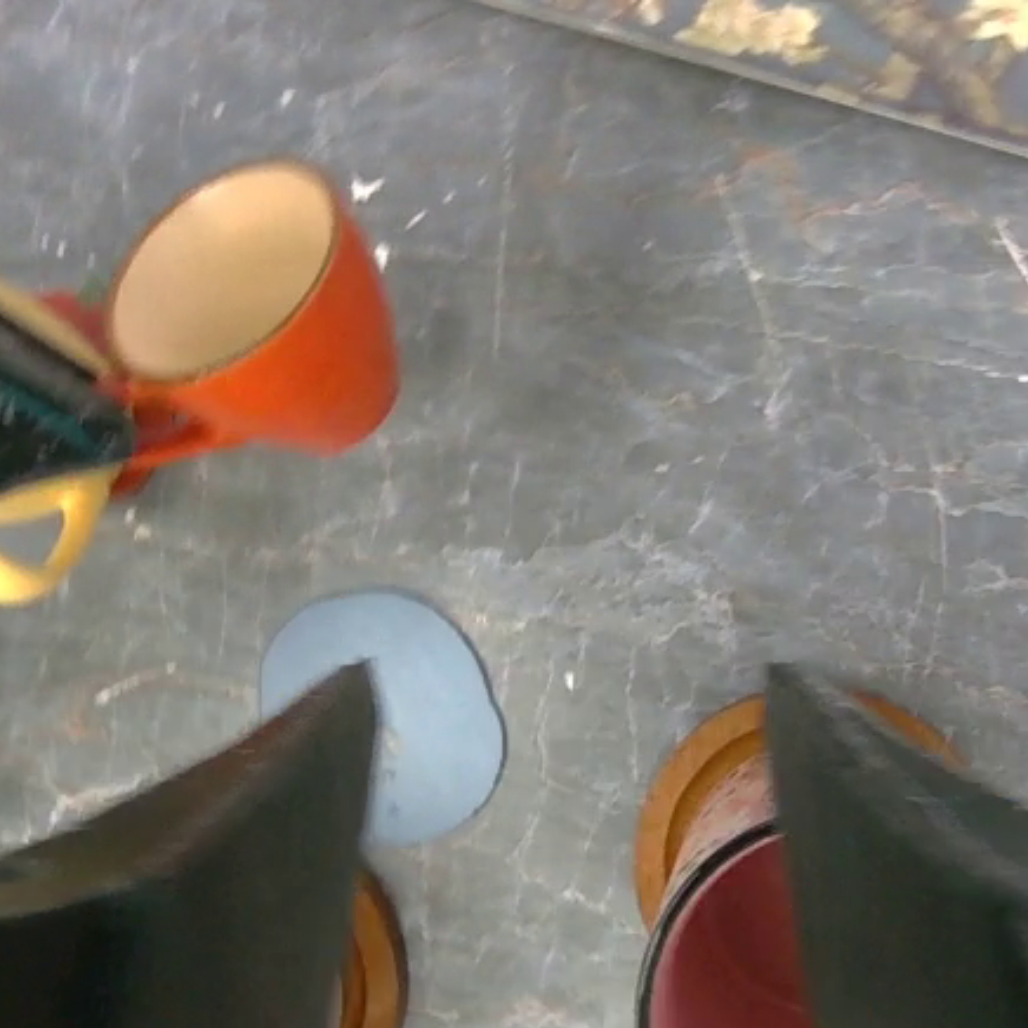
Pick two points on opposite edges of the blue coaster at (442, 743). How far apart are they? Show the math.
Real size ≈ 8.9 cm
Edges: (308, 606), (475, 811)
Apparent size = √((475 − 308)² + (811 − 606)²) = 264 px
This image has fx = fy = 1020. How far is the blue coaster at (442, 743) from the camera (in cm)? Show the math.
Depth = focal length × real size / apparent size = 1020 × 8.9 / 264 = 34.4 cm
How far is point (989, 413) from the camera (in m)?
0.314
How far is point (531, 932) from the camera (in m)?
0.330
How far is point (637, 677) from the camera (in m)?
0.328
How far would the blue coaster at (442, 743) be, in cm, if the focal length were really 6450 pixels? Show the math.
Depth = focal length × real size / apparent size = 6450 × 8.9 / 264 = 217.4 cm
